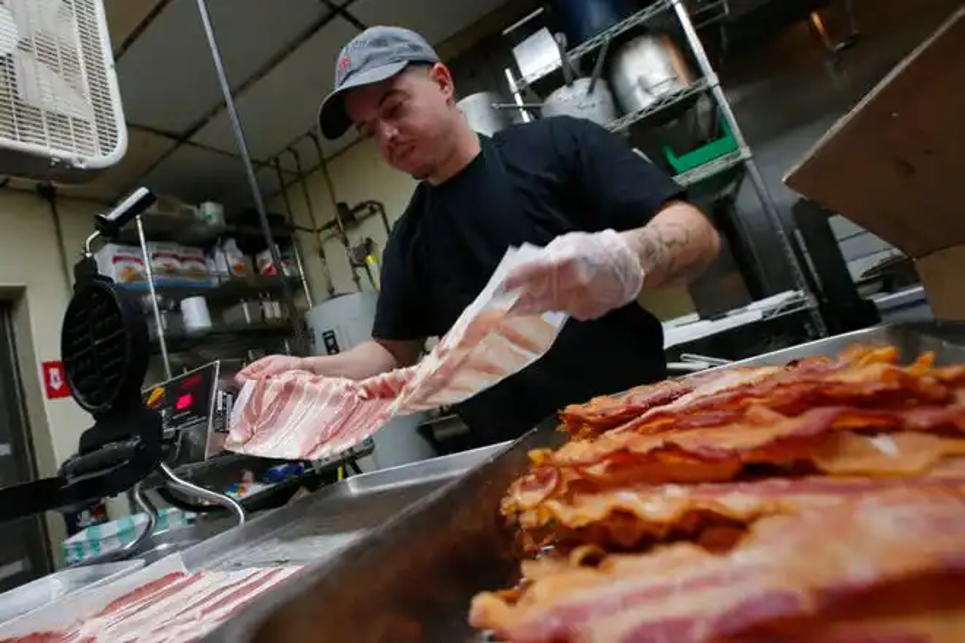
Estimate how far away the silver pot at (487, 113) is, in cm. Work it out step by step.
Opposite edges: (475, 92), (497, 131)
Physical span ≈ 19.9 cm
Apparent span = √((497 − 475)² + (131 − 92)²) = 45 px
Focal length ≈ 550 px
Distance = focal length × physical span / apparent span = 550 × 19.9 / 45 = 243.2 cm
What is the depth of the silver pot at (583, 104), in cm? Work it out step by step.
Opposite edges: (541, 106), (616, 117)
Physical span ≈ 30.7 cm
Apparent span = √((616 − 541)² + (117 − 106)²) = 76 px
Distance = focal length × physical span / apparent span = 550 × 30.7 / 76 = 222.2 cm
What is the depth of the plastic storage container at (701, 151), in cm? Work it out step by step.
Opposite edges: (667, 162), (733, 134)
Physical span ≈ 26.9 cm
Apparent span = √((733 − 667)² + (162 − 134)²) = 72 px
Distance = focal length × physical span / apparent span = 550 × 26.9 / 72 = 205.5 cm
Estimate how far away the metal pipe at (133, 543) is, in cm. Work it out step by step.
Opposite edges: (141, 482), (76, 567)
Physical span ≈ 19.8 cm
Apparent span = √((141 − 76)² + (567 − 482)²) = 107 px
Distance = focal length × physical span / apparent span = 550 × 19.8 / 107 = 101.8 cm
